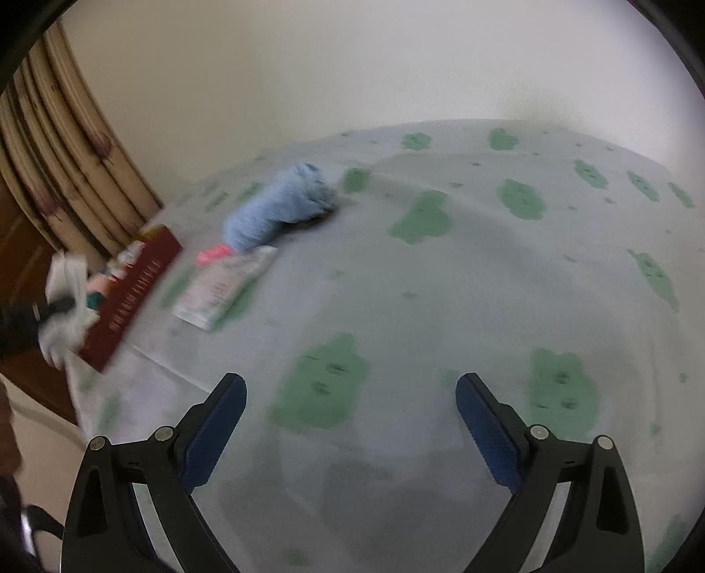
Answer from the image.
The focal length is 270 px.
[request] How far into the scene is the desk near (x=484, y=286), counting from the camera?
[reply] 15.6 centimeters
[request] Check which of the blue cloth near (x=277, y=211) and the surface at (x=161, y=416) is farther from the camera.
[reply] The blue cloth near (x=277, y=211)
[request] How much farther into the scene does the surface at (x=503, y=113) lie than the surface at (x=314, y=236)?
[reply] 5.3 centimeters
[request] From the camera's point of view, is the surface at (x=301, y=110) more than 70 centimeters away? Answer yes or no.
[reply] No
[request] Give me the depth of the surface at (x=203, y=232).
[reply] 36.8 centimeters
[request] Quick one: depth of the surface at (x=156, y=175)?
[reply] 69.3 centimeters
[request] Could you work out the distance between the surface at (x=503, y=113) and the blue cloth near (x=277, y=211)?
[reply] 37.7 centimeters
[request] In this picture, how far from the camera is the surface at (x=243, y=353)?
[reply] 18.2 centimeters
